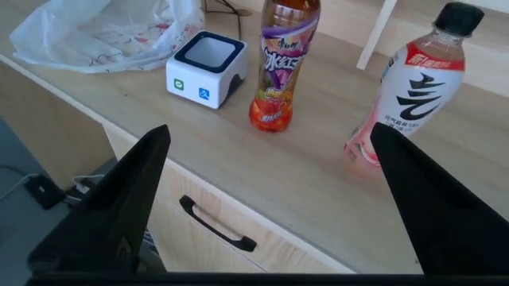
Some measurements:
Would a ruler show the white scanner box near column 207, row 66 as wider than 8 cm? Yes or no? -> yes
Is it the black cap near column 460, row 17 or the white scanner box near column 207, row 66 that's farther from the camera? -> white scanner box
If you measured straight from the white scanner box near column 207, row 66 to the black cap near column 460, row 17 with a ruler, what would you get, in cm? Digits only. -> 29.4
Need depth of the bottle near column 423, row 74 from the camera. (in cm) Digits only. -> 21.7
